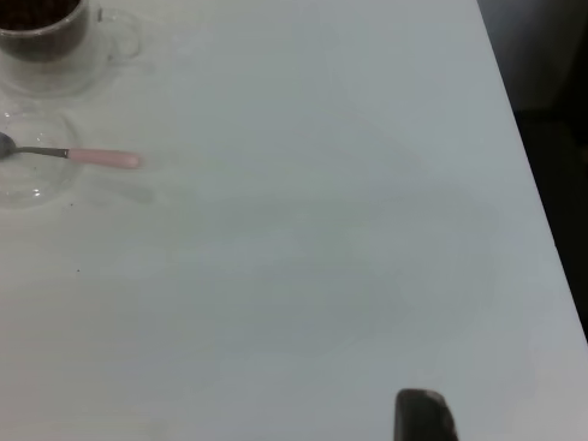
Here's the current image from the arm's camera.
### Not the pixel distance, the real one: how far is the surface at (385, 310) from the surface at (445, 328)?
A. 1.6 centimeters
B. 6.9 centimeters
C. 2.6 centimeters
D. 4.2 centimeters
D.

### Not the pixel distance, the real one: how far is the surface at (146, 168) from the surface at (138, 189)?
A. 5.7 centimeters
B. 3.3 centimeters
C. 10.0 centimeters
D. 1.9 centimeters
D.

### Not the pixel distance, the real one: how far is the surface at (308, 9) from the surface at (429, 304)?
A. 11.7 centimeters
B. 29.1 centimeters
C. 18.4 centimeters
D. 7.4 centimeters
B.

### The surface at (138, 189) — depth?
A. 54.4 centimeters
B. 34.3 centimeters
A.

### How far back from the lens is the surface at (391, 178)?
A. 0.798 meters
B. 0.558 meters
B.

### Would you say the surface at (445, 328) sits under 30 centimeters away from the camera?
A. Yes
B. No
B.

